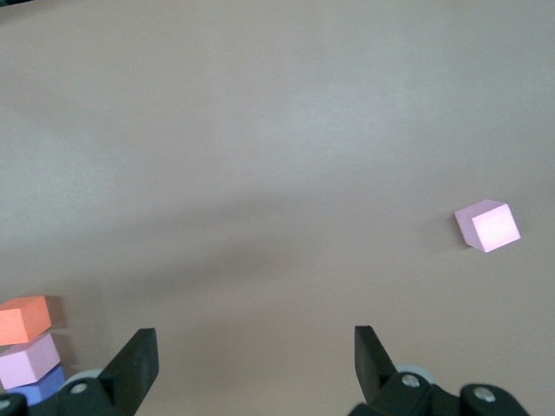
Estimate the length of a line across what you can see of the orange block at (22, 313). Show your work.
Actual size ≈ 7.8 cm
Edge pixels: (21, 298), (26, 341)
Size in pixels = √((26 − 21)² + (341 − 298)²) = 43 px
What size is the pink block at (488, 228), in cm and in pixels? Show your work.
Actual size ≈ 7.8 cm
Edge pixels: (478, 203), (496, 248)
Size in pixels = √((496 − 478)² + (248 − 203)²) = 48 px
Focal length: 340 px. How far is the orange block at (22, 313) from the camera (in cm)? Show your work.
Depth = focal length × actual size ÷ size in pixels = 340 × 7.8 ÷ 43 = 61.7 cm
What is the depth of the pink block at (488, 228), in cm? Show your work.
Depth = focal length × actual size ÷ size in pixels = 340 × 7.8 ÷ 48 = 55.2 cm
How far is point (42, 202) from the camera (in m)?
0.597
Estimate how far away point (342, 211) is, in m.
0.586
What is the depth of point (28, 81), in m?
0.567
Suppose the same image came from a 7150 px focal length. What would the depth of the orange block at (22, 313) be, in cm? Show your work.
Depth = focal length × actual size ÷ size in pixels = 7150 × 7.8 ÷ 43 = 1297.0 cm
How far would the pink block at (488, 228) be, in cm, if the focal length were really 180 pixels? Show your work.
Depth = focal length × actual size ÷ size in pixels = 180 × 7.8 ÷ 48 = 29.2 cm
